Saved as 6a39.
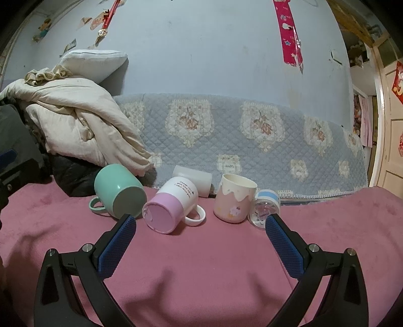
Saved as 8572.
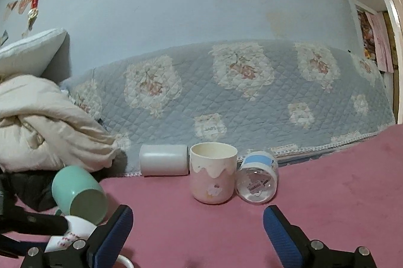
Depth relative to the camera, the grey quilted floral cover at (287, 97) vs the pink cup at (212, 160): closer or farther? farther
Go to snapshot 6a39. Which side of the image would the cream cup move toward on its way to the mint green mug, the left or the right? left
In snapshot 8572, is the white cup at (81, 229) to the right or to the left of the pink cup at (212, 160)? left
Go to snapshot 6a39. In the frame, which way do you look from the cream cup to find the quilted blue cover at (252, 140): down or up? up
